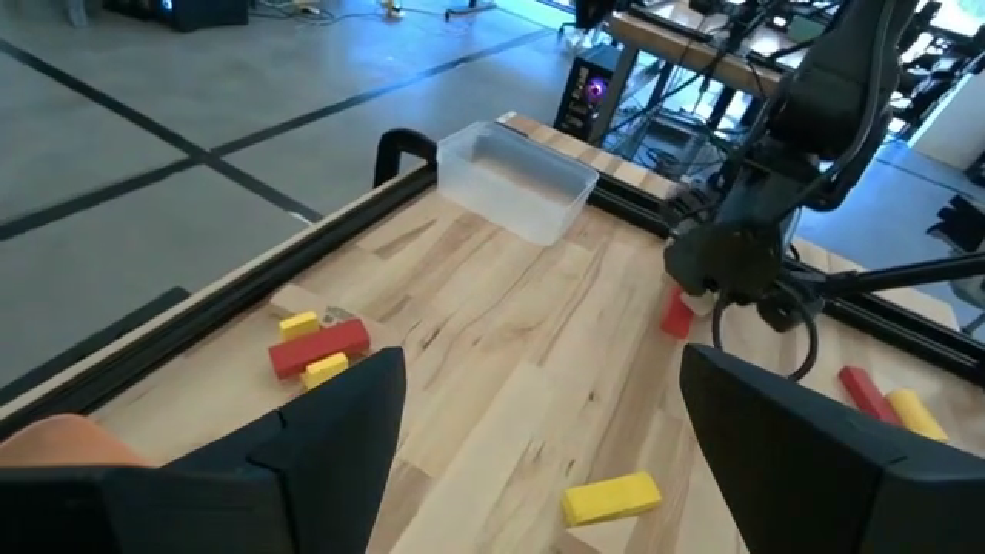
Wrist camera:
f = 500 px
tool-frame move to the yellow block at (604, 500):
Right by 68 mm, then down by 223 mm, then forward by 195 mm
end effector lateral offset to the red block at (343, 337):
Left by 137 mm
the wood block at (299, 325) left or right of hand:
Left
measured depth of the wood block at (299, 325):
408 mm
